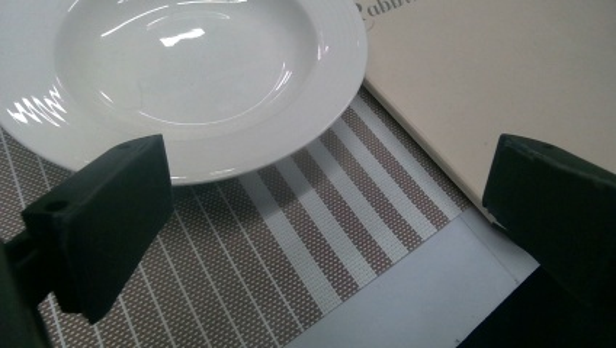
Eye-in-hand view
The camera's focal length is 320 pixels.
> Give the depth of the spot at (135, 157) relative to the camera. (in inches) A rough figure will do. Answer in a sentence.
In camera coordinates, the spot at (135, 157) has a depth of 3 in.
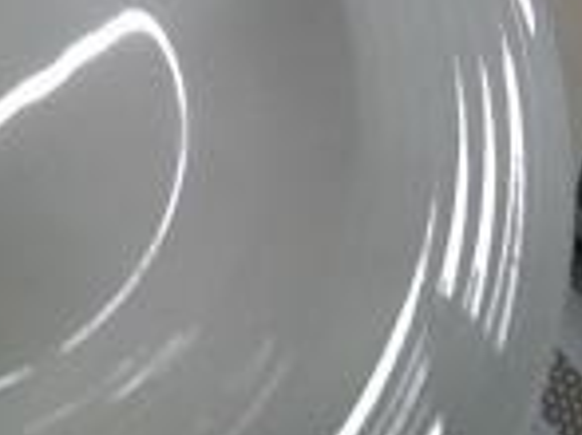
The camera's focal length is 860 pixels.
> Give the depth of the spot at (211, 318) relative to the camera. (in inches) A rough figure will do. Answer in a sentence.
In camera coordinates, the spot at (211, 318) has a depth of 6 in.
